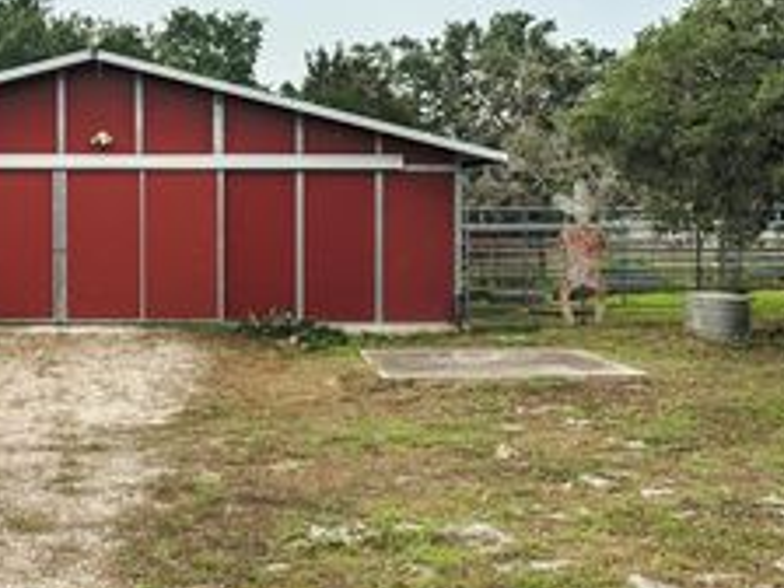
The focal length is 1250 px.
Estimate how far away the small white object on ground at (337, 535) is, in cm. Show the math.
Edge pixels: (306, 533), (362, 535)
Real size: about 30.4 cm
Size in the image = sqrt((362 - 306)^2 + (535 - 533)^2) = 56 px
Distance = focal length * real size / size in the image = 1250 * 30.4 / 56 = 678.6 cm
